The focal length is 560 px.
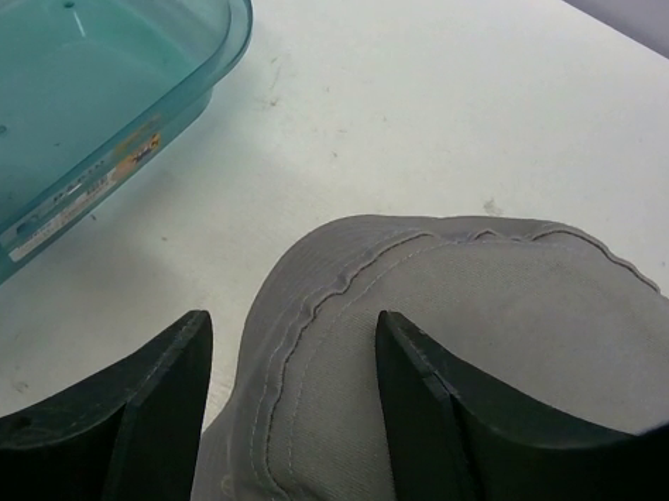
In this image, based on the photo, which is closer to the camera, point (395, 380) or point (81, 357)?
point (395, 380)

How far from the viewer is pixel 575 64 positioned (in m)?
0.527

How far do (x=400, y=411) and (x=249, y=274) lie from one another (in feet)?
0.936

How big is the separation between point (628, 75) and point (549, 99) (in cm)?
9.3

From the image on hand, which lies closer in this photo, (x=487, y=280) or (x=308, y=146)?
(x=487, y=280)

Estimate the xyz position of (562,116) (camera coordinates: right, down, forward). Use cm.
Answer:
(19.9, -11.8, 49.9)

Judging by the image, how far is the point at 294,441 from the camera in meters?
0.139

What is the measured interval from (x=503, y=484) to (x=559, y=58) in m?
0.544

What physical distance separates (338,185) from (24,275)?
232 mm

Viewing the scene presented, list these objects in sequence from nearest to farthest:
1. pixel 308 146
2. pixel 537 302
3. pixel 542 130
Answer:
pixel 537 302 → pixel 308 146 → pixel 542 130

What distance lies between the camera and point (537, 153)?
477 mm

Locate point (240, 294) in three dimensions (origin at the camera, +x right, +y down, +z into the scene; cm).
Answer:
(-6.5, 3.0, 38.1)

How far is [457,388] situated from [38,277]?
347 millimetres

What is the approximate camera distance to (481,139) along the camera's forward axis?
18.60 inches

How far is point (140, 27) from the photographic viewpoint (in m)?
0.446

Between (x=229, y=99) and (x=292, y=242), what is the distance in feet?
0.439

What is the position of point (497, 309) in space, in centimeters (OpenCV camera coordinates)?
(4.5, 1.6, 15.8)

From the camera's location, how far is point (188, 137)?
0.422 m

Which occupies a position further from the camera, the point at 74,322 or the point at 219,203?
the point at 219,203

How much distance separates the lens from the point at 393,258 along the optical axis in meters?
0.164

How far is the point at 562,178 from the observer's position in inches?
18.53

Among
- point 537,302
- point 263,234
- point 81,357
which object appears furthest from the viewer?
point 263,234

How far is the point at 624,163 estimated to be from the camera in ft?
1.605
